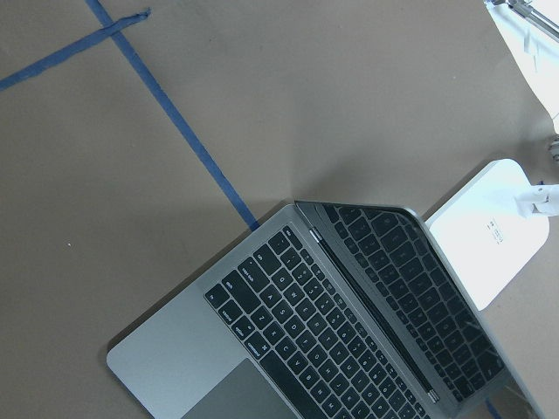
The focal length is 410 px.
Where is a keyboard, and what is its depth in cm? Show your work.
Position in the image: (278, 303)
Opposite edges: (277, 385), (357, 321)
Size in pixels = sqrt((357 - 277)^2 + (385 - 321)^2) = 102 px
Actual size: about 10.1 cm
Distance from the camera = focal length * actual size / size in pixels = 410 * 10.1 / 102 = 40.6 cm
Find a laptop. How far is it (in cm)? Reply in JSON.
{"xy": [334, 314], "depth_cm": 40.3}
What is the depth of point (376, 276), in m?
0.41
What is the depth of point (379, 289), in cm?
41.3
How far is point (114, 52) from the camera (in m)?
0.35
